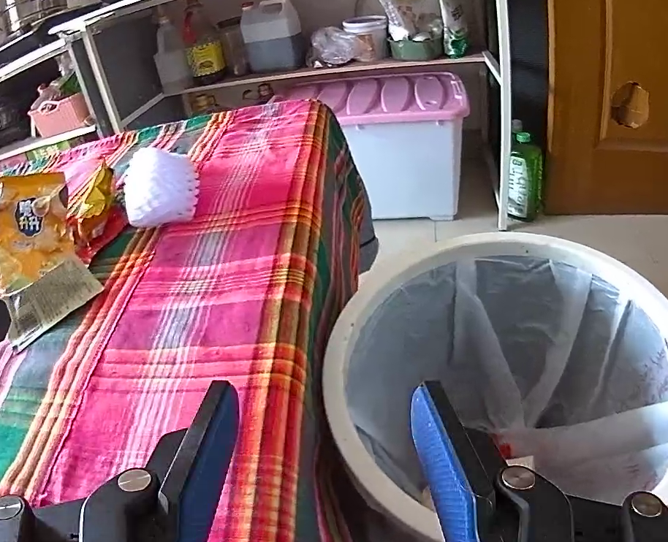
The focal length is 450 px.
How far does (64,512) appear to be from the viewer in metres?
0.07

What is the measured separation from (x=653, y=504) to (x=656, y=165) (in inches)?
49.59

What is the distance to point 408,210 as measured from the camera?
116.9cm

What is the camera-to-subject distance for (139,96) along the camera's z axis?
117.9cm

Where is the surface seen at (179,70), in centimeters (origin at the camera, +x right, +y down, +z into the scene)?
(-46.9, -61.9, 122.8)

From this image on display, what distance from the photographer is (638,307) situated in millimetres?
267

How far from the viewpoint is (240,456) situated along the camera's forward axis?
6.82 inches

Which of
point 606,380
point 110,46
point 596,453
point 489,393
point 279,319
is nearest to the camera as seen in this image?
point 279,319

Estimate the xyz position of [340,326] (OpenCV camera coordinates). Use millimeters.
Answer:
(4, 34, 279)

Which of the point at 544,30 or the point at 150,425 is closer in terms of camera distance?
the point at 150,425

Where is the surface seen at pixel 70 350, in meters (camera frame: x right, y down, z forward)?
(-0.161, 0.048, 0.239)

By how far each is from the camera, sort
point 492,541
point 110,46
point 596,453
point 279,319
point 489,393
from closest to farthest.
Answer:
point 492,541, point 279,319, point 596,453, point 489,393, point 110,46

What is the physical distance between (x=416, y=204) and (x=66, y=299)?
97.8cm

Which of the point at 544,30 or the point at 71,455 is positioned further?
the point at 544,30

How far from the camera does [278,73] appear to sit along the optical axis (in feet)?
3.98

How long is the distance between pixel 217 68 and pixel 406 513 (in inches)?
52.38

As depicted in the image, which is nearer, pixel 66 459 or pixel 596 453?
pixel 66 459

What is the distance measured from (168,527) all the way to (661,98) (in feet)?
4.14

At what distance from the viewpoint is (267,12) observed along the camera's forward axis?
3.647 feet

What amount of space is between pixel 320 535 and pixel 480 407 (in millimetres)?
270

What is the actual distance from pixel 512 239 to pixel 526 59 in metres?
0.89

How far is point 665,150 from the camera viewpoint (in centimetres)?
93.5

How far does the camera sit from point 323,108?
0.52 m
